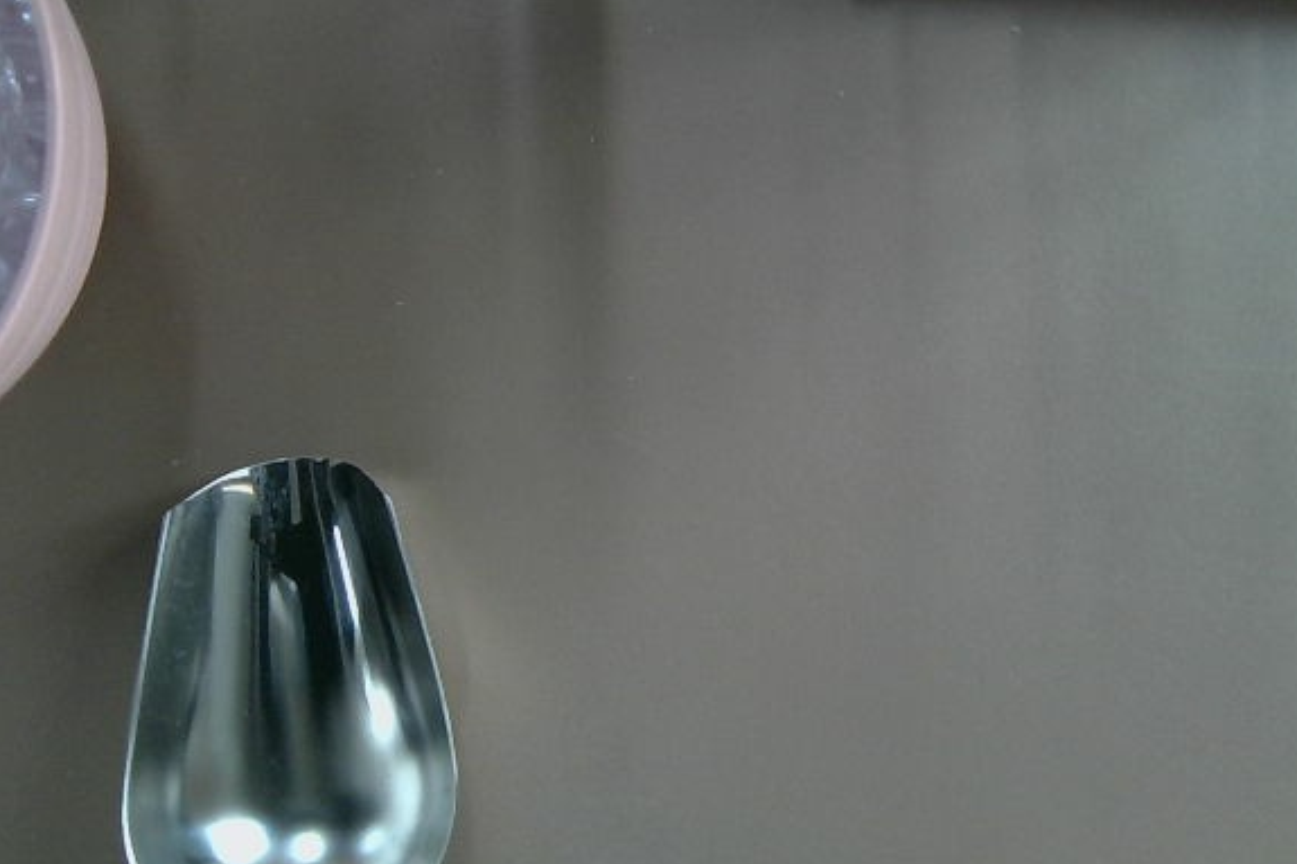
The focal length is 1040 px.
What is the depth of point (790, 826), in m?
0.346
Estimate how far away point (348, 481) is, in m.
0.327
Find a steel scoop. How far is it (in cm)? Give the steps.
Position in the image: (292, 750)
Edge pixels: (136, 698), (443, 698)
Size in pixels = 443 - 136 = 307 px
Physical size ≈ 8.9 cm
Depth = focal length × physical size / size in pixels = 1040 × 8.9 / 307 = 30.1 cm
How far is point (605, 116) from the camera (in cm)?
34.0
